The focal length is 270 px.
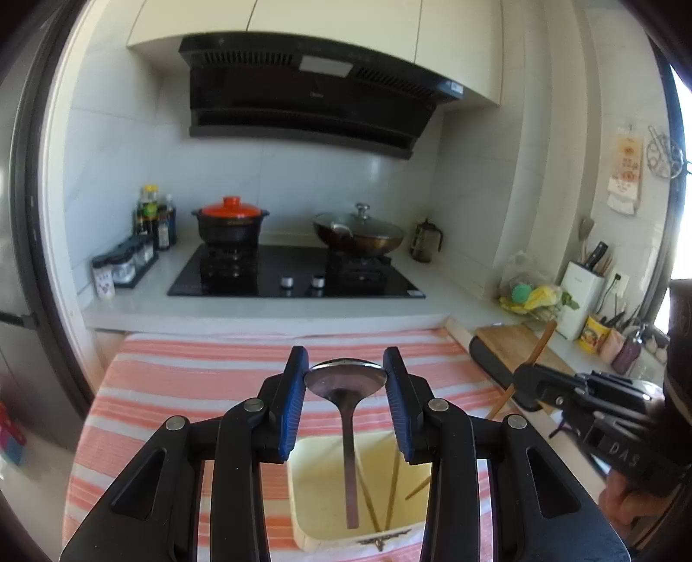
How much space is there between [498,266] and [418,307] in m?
0.37

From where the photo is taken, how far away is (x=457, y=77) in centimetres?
61.1

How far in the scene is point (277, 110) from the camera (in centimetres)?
74.3

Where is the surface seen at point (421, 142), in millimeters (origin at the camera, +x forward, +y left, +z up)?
(1050, -350, 652)

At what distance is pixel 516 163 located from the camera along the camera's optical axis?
2.227ft

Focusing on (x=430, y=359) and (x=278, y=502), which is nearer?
(x=278, y=502)

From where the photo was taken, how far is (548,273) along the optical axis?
0.75 meters

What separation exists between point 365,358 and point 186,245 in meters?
0.80

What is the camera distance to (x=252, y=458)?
55 millimetres

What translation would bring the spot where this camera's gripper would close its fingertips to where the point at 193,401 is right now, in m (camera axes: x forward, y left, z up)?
(0.252, 0.262, -0.168)

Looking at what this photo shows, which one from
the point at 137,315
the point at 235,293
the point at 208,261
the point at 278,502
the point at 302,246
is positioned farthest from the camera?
the point at 302,246

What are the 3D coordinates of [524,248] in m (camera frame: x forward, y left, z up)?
(0.834, -0.683, 0.142)

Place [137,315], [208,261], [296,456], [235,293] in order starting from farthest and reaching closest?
[208,261]
[235,293]
[137,315]
[296,456]

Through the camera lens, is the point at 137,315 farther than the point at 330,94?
No

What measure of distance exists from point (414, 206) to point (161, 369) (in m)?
1.15

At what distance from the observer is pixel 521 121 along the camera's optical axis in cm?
61.6

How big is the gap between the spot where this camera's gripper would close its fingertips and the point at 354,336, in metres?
0.53

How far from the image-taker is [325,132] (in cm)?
86.5

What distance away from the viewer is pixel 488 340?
1.925 ft

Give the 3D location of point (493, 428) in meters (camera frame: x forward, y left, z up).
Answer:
(0.066, -0.047, -0.045)

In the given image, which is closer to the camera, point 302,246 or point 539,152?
point 539,152

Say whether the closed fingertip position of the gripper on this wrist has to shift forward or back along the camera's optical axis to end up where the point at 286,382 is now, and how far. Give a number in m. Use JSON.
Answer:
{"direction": "back", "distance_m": 0.041}

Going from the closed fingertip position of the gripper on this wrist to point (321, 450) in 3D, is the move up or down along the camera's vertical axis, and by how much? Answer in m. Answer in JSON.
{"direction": "down", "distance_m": 0.148}

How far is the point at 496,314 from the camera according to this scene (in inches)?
30.13

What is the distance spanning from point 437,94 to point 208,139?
848 mm

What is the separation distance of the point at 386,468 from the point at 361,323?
401 millimetres

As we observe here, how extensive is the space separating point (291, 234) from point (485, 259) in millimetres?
770
